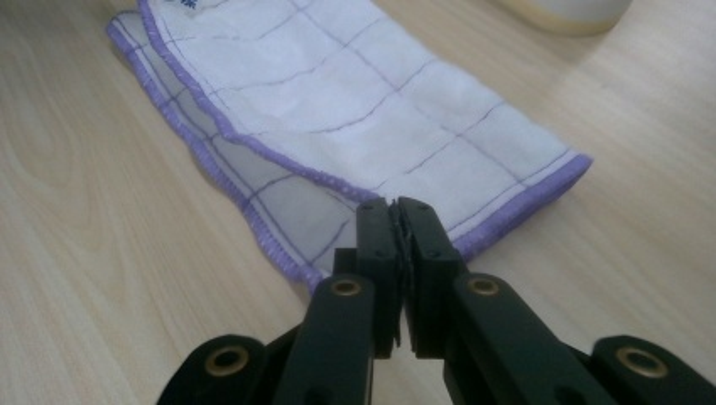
How far does the camera sit from the cloth seen at (355, 93)? I need it in m. A rough figure will do.
0.20 m from the camera.
What's the z-distance of point (161, 294) from the camera? I need it in m. A rough figure will do.
Looks like 0.16 m.
Say which is nearer to the lens: point (613, 26) or point (409, 275).
Looks like point (409, 275).
Measure the straight-line distance from the cloth seen at (355, 93) to point (326, 294). I need it in m. A rough figure will do.
Just about 0.15 m.
What's the camera depth reading for point (355, 75)? I need it in m. A rough figure will do.
That's 0.21 m.
How far away does point (411, 294) sit from the point where this was shot? I need it in m. A rough figure will do.
Roughly 0.08 m from the viewpoint.
What's the spatial distance between point (613, 26) and point (53, 167)? I need it in m. A rough figure will do.
About 0.33 m.
